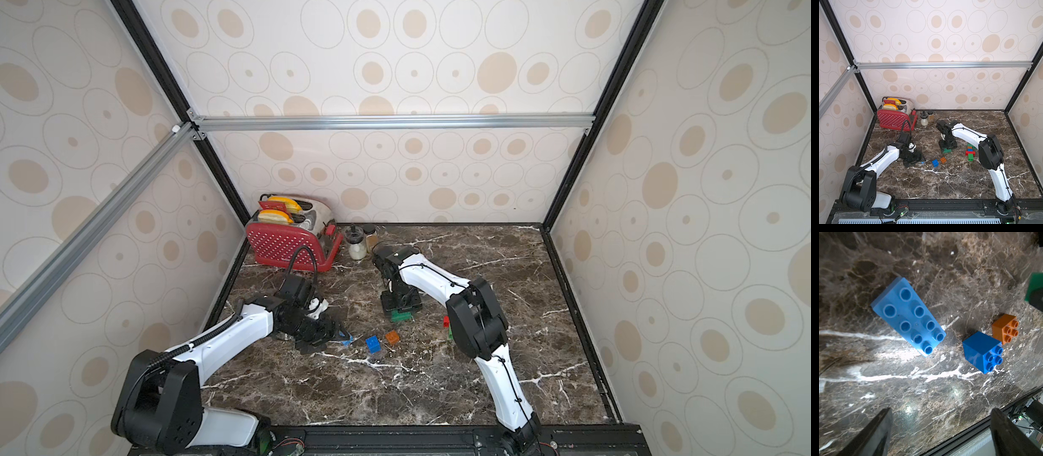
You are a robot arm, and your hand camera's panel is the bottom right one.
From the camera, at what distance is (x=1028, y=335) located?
25.7 cm

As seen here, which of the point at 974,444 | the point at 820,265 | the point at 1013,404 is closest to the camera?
the point at 820,265

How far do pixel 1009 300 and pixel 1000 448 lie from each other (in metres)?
0.182

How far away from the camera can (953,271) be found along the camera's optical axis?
5.03 inches

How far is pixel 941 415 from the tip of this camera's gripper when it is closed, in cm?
14.0

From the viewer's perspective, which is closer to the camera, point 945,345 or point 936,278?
point 936,278

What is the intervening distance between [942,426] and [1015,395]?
0.270 metres

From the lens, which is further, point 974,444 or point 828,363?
point 974,444

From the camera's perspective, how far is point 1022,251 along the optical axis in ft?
0.525

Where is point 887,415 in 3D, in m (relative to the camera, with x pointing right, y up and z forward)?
(-0.030, -0.046, 0.089)

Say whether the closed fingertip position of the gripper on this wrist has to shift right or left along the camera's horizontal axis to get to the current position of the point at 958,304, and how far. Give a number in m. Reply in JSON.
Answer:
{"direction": "right", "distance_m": 0.025}

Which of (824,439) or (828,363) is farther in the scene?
(824,439)

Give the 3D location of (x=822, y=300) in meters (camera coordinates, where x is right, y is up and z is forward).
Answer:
(-0.075, 0.028, 0.094)

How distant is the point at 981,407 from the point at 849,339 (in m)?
0.291

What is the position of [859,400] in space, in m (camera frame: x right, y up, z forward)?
(-0.073, -0.055, 0.136)

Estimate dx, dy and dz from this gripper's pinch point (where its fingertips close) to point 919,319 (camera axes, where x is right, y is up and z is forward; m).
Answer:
(-0.017, 0.071, 0.015)

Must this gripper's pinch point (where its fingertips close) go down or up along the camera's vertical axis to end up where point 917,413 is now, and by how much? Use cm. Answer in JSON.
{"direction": "down", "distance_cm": 4.5}

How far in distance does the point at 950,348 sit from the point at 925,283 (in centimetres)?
8.1

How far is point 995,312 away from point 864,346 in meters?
0.173

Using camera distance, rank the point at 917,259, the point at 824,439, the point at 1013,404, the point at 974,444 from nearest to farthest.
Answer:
the point at 917,259 < the point at 824,439 < the point at 974,444 < the point at 1013,404

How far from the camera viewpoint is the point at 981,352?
0.476 feet

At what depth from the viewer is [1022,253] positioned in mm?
161

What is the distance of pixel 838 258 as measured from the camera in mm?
89

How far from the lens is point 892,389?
0.149 meters

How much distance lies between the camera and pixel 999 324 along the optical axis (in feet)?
0.590

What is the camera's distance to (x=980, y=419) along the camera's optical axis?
1.000ft

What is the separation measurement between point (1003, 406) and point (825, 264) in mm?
444
